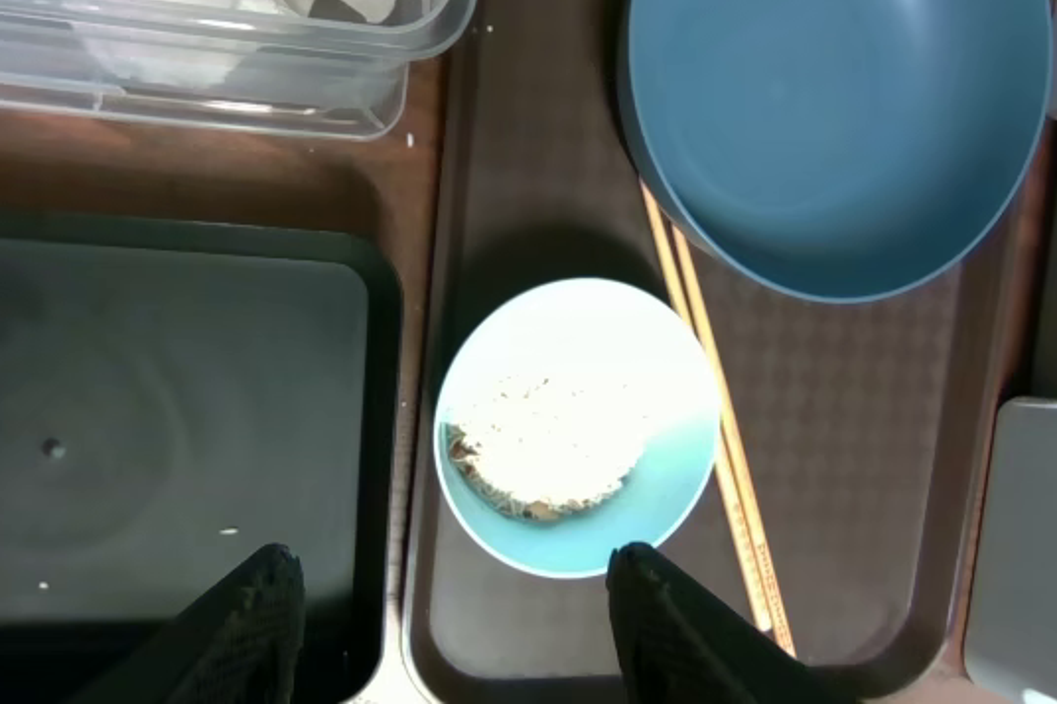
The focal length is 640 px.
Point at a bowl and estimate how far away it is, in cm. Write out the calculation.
Location: (588, 328)
Endpoints: (576, 279), (576, 576)
Span in pixels = 576 − 279 = 297 px
True span ≈ 12.0 cm
Depth = focal length × true span / span in pixels = 640 × 12.0 / 297 = 25.9 cm
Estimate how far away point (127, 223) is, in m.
0.250
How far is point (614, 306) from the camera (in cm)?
26.2
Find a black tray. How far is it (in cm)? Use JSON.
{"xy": [172, 348], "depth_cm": 26.3}
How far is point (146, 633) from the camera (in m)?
0.271
